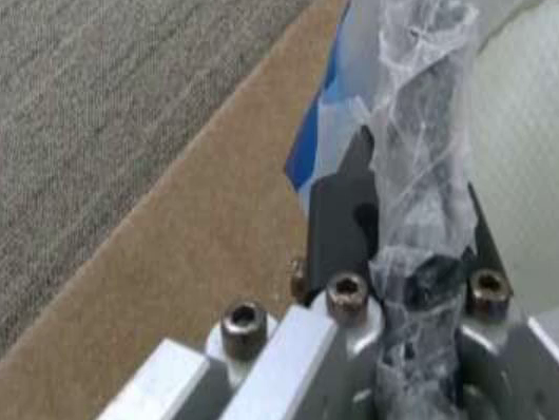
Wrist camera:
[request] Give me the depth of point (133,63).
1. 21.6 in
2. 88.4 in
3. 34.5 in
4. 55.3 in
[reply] 1
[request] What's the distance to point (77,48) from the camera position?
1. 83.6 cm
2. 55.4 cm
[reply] 2
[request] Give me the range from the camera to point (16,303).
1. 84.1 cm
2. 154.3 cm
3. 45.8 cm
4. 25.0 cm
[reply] 3
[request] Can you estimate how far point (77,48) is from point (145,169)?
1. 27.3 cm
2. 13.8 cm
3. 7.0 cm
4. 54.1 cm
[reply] 2
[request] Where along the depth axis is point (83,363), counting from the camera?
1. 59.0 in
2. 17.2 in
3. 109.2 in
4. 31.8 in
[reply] 2
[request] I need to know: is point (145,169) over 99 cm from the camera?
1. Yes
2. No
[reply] 2
